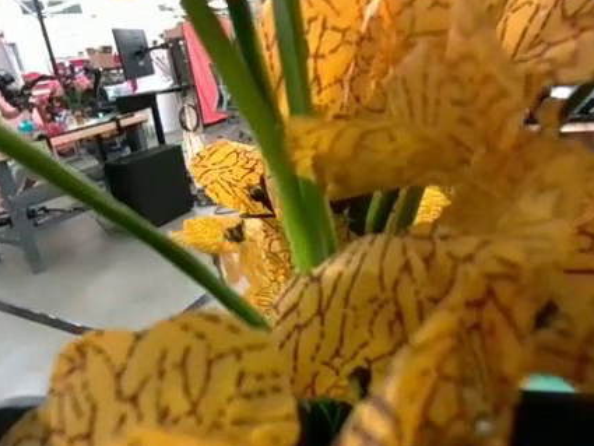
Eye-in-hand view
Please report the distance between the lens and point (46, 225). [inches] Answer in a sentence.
Point (46, 225) lies at roughly 133.7 in from the camera.
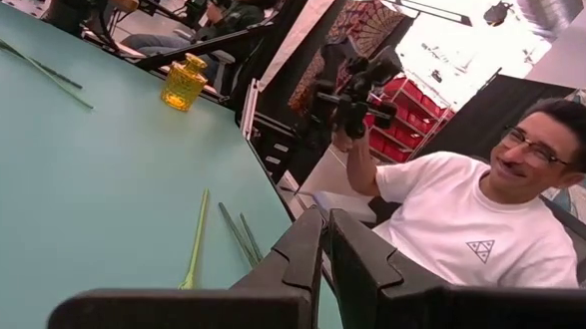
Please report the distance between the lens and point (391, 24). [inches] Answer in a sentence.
Point (391, 24) lies at roughly 108.9 in from the camera.
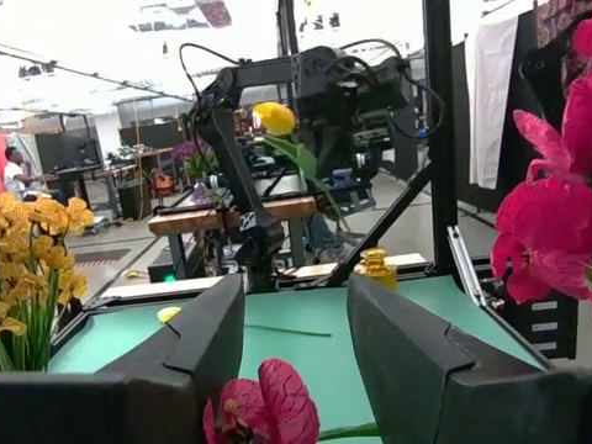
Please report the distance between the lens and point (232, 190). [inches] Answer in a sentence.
Point (232, 190) lies at roughly 30.0 in from the camera.
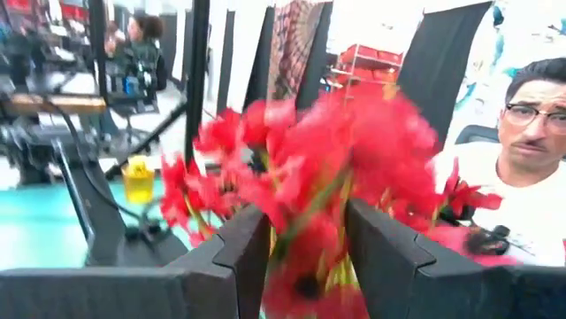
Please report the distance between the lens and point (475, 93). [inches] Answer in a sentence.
Point (475, 93) lies at roughly 67.9 in from the camera.
